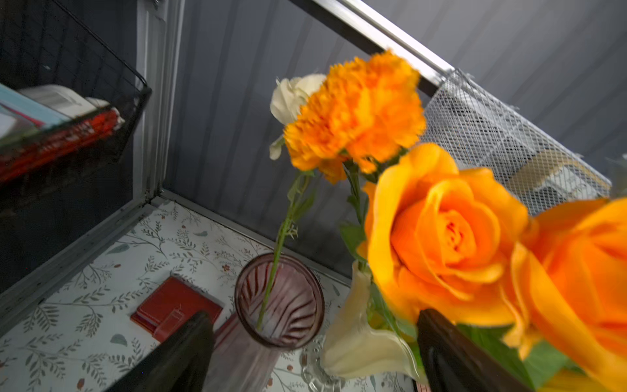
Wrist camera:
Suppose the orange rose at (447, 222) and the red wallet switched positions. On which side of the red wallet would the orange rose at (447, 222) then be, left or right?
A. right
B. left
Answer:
B
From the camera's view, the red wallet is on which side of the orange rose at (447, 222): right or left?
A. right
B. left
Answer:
B
